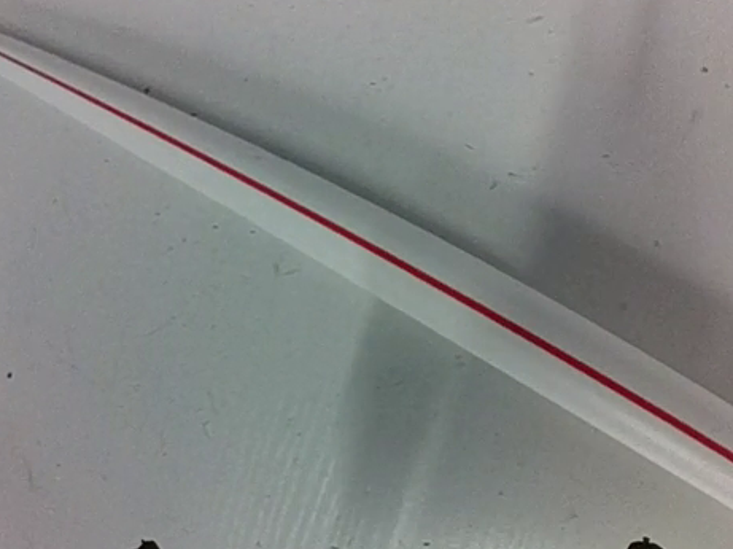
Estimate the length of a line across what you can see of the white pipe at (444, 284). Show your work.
Actual size ≈ 2.7 cm
Edges: (423, 321), (464, 251)
Size in pixels = √((464 − 423)² + (321 − 251)²) = 81 px
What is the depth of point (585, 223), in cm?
16.6
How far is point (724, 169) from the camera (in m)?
0.153
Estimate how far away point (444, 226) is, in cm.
18.1
